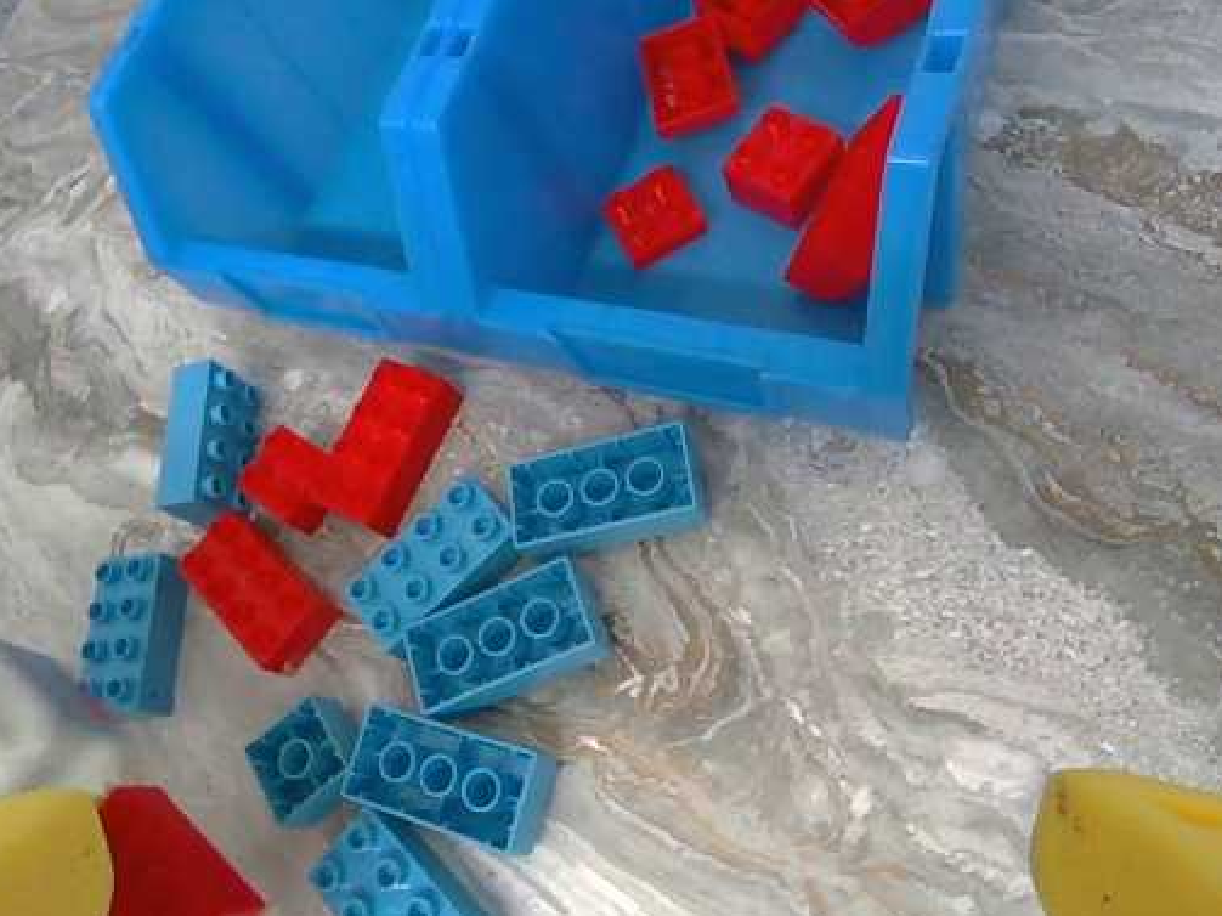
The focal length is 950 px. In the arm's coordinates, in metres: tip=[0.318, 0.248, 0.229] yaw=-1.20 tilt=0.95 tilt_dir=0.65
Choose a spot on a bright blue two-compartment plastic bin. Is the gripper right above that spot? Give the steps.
Bright blue two-compartment plastic bin: at (397, 195)
Spot straight below the gripper: (837, 884)
Gap right in the picture: about -0.097 m
Gap up in the picture: about 0.202 m
Picture right, in the arm's axes = (cos(yaw), sin(yaw)) = (cos(-1.20), sin(-1.20)) = (0.362, -0.932)
Picture up, in the arm's axes = (-sin(yaw), cos(yaw)) = (0.932, 0.362)
Move = gap right * picture right + gap up * picture up = -0.097 * (0.362, -0.932) + 0.202 * (0.932, 0.362) = (0.153, 0.164) m
Target = tip + move = (0.318, 0.248) + (0.153, 0.164) = (0.471, 0.412) m
Length of the move = sqrt(0.153^2 + 0.164^2) = 0.224 m
Lined up (within 0.02 m)? 0.224 >= 0.02, so no
